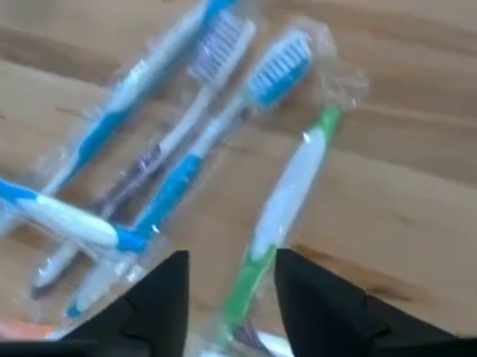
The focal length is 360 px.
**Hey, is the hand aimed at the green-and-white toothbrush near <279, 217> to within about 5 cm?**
yes

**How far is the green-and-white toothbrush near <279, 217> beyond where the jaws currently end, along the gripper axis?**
4.8 cm.

